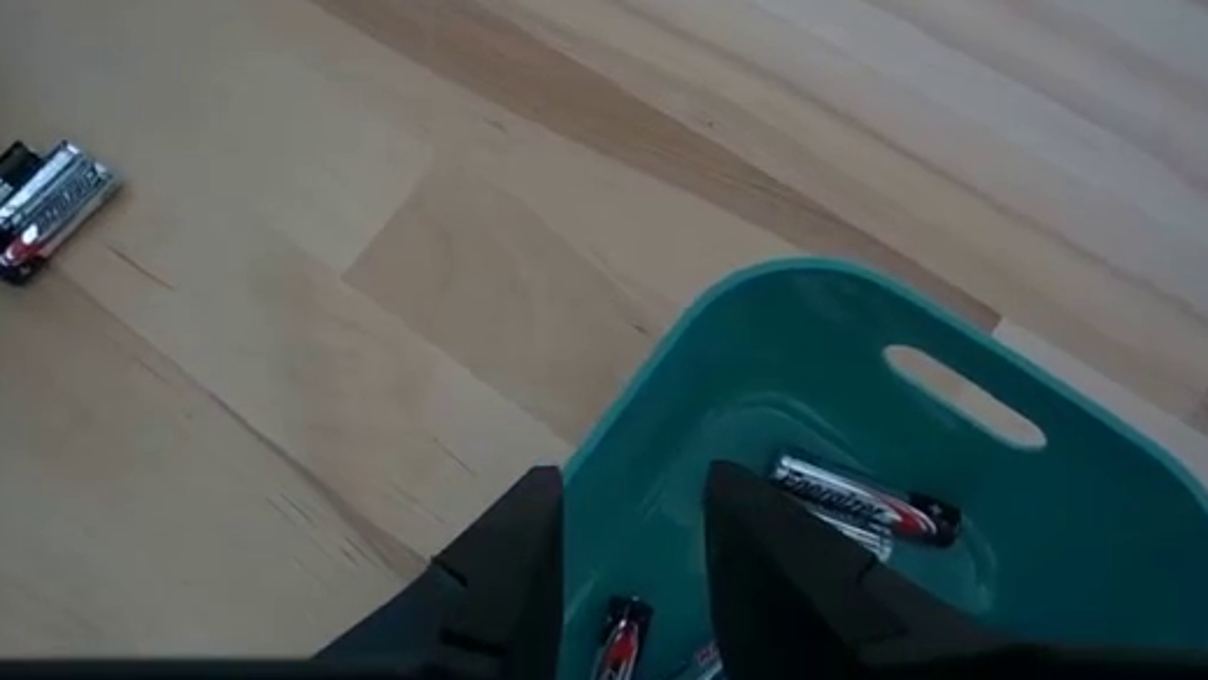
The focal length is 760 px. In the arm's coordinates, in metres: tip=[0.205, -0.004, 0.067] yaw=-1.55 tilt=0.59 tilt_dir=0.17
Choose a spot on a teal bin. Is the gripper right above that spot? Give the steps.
Teal bin: pixel (1060, 543)
Going straight down, the gripper lands at: (627, 502)
Offset right in the picture ≈ 0.088 m
Offset up in the picture ≈ -0.010 m
Picture right, in the arm's axes = (cos(yaw), sin(yaw)) = (cos(-1.55), sin(-1.55)) = (0.021, -1.000)
Picture up, in the arm's axes = (-sin(yaw), cos(yaw)) = (1.000, 0.021)
Move = offset right × picture right + offset up × picture up = 0.088 × (0.021, -1.000) + (-0.010) × (1.000, 0.021) = (-0.008, -0.088) m
New position = tip + move = (0.205, -0.004) + (-0.008, -0.088) = (0.197, -0.092) m
Distance to move = √((-0.008)² + (-0.088)²) = 0.088 m
Lined up (within 0.02 m)? 0.088 ≥ 0.02, so no
